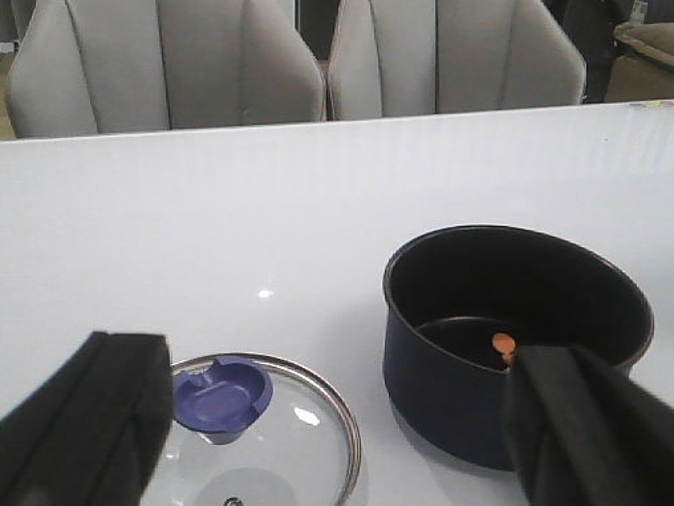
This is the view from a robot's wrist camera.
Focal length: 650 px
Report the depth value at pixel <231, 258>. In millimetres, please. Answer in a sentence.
The camera sees pixel <231, 258> at a depth of 619 mm.
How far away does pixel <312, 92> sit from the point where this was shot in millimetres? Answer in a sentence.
Pixel <312, 92> lies at roughly 1060 mm from the camera.
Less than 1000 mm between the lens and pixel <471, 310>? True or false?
True.
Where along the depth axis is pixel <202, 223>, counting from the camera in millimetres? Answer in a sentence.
From where the picture was taken, pixel <202, 223> is about 672 mm away.
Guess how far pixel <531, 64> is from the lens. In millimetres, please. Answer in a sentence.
From where the picture was taken, pixel <531, 64> is about 1183 mm away.
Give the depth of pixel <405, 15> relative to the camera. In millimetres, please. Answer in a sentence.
The estimated depth of pixel <405, 15> from the camera is 1168 mm.
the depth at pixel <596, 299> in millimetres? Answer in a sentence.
From the look of it, pixel <596, 299> is 469 mm from the camera.
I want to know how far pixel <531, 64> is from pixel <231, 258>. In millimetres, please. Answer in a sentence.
The vector from pixel <531, 64> to pixel <231, 258> has a length of 803 mm.
